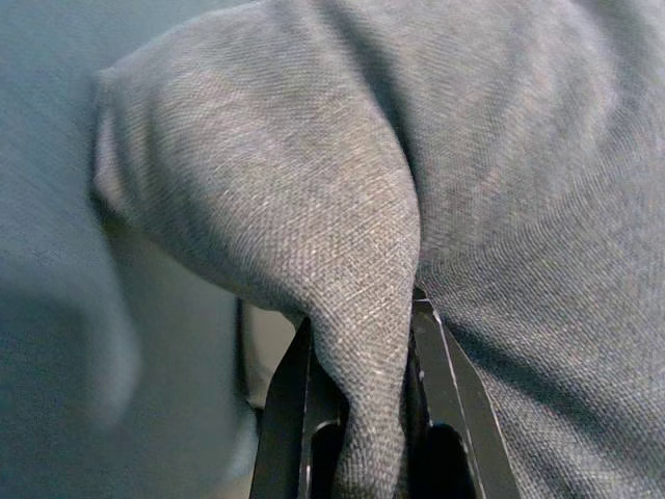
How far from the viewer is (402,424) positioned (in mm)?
69

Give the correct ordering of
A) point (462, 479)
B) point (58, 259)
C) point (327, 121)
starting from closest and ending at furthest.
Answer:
point (462, 479)
point (327, 121)
point (58, 259)

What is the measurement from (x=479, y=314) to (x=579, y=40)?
7.7 cm

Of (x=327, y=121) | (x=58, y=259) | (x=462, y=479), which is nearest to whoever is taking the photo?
(x=462, y=479)

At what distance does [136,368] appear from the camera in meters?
0.207

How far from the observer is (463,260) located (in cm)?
10.0

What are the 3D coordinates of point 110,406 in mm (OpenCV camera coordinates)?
(-102, 72, 192)

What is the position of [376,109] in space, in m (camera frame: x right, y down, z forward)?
(0.009, -0.031, 0.094)

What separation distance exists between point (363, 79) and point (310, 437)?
76 mm

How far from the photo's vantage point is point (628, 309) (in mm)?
88

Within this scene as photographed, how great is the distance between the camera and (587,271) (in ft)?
0.301

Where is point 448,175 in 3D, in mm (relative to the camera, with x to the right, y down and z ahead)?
(26, -17, 97)

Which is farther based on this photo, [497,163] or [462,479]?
[497,163]

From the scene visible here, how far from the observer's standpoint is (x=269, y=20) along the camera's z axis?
4.43 inches

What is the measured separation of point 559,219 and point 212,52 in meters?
0.095

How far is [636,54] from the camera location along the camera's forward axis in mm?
108

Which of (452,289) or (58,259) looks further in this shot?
(58,259)

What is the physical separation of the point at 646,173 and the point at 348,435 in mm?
90

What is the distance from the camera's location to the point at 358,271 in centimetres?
7.5

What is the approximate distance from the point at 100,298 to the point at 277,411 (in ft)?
0.484

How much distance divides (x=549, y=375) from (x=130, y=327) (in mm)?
183

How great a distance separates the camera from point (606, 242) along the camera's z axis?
9.3 cm
